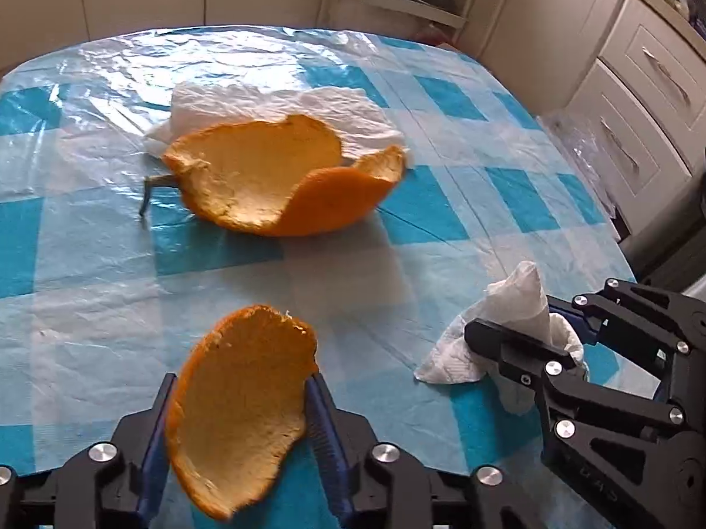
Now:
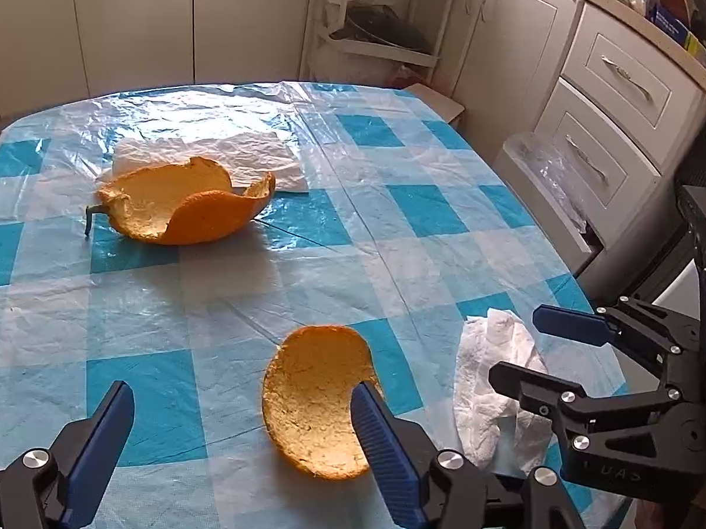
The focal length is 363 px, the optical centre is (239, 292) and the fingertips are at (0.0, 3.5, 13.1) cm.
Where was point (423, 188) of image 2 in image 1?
[515, 173]
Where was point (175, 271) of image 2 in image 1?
[281, 274]
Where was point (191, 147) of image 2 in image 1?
[270, 99]
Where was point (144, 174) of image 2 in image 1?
[223, 132]
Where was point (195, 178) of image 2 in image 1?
[292, 142]
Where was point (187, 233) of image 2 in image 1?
[304, 223]
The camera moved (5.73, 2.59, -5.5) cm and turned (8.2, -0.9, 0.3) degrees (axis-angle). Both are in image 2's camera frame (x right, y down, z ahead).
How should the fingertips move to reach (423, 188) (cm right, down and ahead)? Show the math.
In image 1: (515, 173)
Lens distortion: too large to triangulate
Estimated depth ≈ 26.7 cm
Right of the camera ≈ 15.4 cm
Down from the camera ≈ -8.8 cm
From the fingertips = (right, down, depth) − fingertips = (15.4, -8.8, 26.7) − (0.0, 3.5, 13.1) = (15.4, -12.3, 13.6) cm
If I closed now, would that point be between the fingertips? no
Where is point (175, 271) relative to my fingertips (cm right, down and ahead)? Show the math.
In image 1: (281, 274)
Lens distortion: small
With the camera's turn undone = (281, 274) rotated by (-8.2, 0.9, -0.3) degrees = (287, 326)
Parallax in x = 287 − 175 = 112 px
Pixels from centre = 287 − 239 = 48 px
Depth = (focal length × move right − pixels from centre × move ahead) ÷ parallax = (363 × 5.73 − 48 × (-5.5)) ÷ 112 = (2079.99 − (-264)) ÷ 112 = 2343.99 ÷ 112 = 20.9 cm
Right of the camera = (x − centre x) × depth ÷ focal length = (175 − 239) × 20.9 ÷ 363 = -3.7 cm
Down from the camera = (y − centre y) × depth ÷ focal length = (271 − 292) × 20.9 ÷ 363 = -1.2 cm
From the fingertips = (right, down, depth) − fingertips = (-3.7, -1.2, 20.9) − (0.0, 3.5, 13.1) = (-3.7, -4.7, 7.8) cm
If I closed now, would that point be between the fingertips? no
